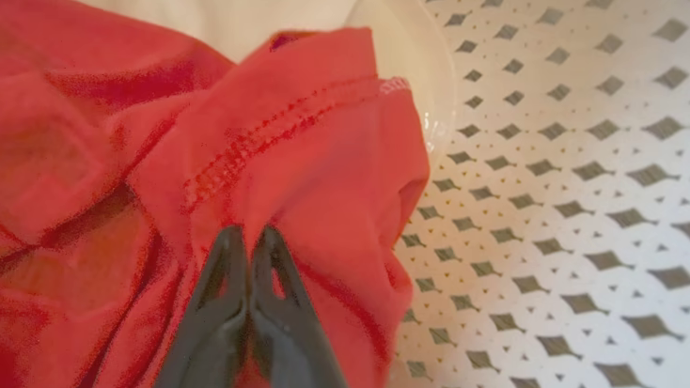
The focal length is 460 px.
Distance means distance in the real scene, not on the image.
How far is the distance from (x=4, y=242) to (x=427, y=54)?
154 millimetres

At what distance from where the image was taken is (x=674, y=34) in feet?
0.397

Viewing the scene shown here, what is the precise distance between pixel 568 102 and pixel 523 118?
14 mm

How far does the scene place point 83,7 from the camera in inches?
5.00

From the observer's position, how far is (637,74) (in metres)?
0.129

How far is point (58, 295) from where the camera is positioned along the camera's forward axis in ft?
0.381

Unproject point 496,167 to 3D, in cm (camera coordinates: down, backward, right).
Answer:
(-0.8, -15.4, 4.7)

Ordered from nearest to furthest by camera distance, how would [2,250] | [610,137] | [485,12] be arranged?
[2,250], [610,137], [485,12]

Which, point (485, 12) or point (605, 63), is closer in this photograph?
point (605, 63)

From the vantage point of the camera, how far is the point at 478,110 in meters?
0.166

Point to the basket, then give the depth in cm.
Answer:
[560, 138], 14.2 cm

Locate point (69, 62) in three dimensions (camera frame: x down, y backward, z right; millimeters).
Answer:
(-39, -122, -81)

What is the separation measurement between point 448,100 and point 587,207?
63 mm

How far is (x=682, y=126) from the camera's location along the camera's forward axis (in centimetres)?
12.0

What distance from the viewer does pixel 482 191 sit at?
15.5cm

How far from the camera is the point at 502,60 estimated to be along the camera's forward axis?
6.24 inches

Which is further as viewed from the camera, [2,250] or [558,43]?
[558,43]

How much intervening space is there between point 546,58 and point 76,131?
0.138 m
